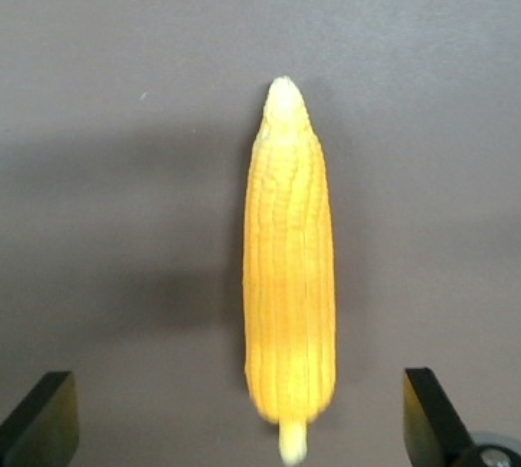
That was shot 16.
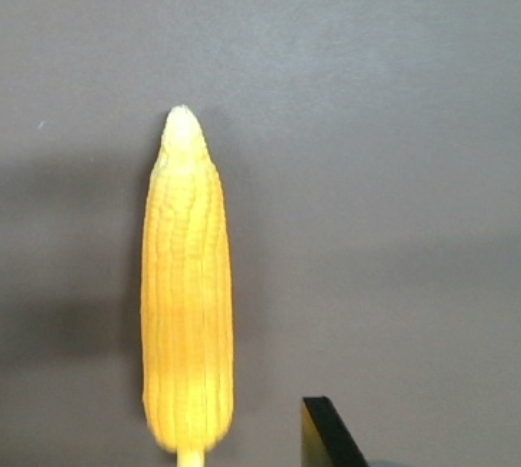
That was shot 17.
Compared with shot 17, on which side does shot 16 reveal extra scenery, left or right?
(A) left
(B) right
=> A
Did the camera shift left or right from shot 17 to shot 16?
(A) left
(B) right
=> A
